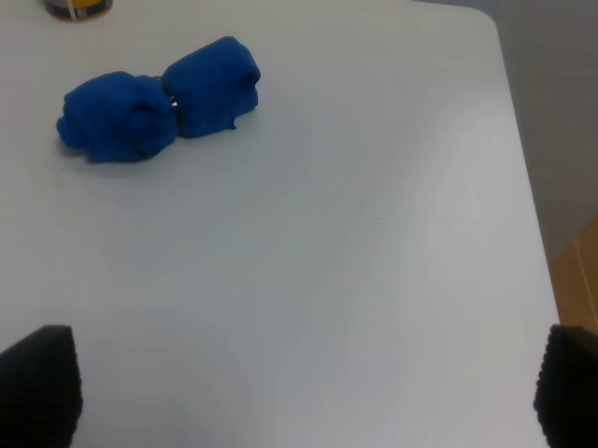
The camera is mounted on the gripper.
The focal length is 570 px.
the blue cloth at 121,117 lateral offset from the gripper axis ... 12.6cm left
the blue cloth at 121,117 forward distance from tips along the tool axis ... 32.9cm
